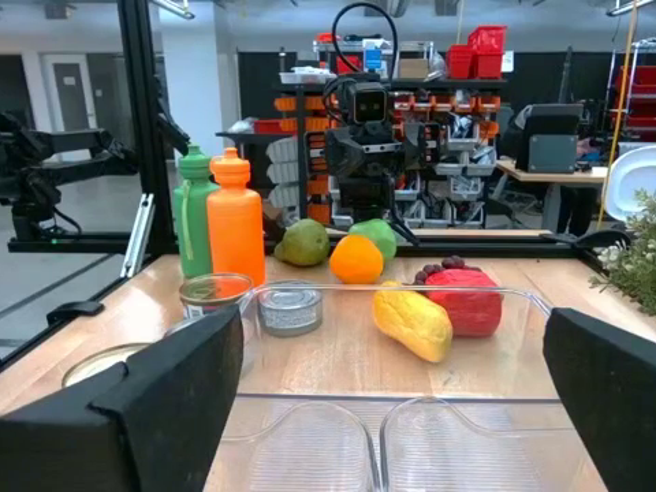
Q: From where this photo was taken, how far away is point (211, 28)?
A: ~467.3 cm
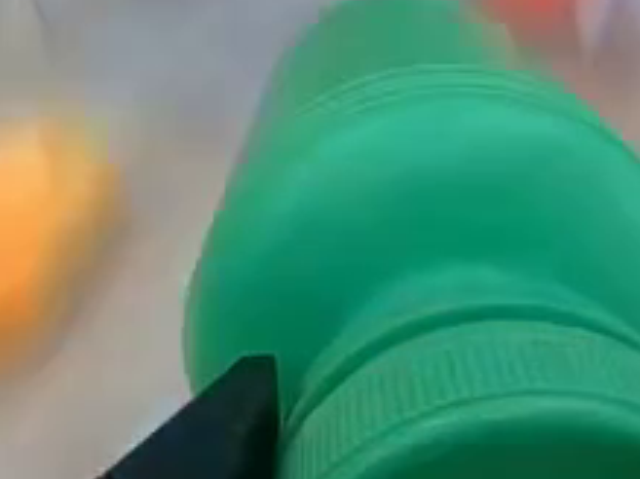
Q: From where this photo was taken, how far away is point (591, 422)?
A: ~7.5 cm
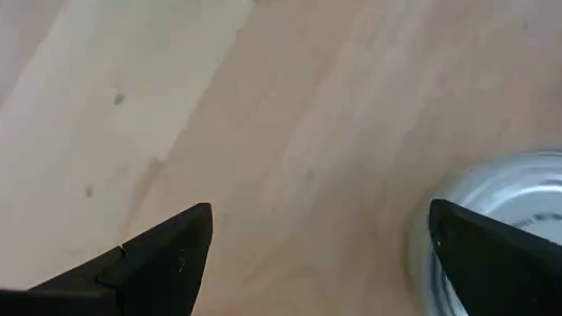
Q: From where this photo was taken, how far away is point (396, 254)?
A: ~14.8 cm
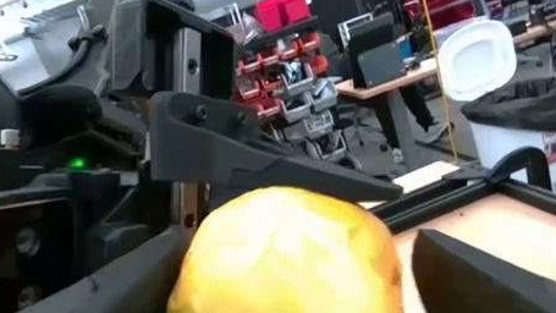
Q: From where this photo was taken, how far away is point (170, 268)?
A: ~8.7 cm
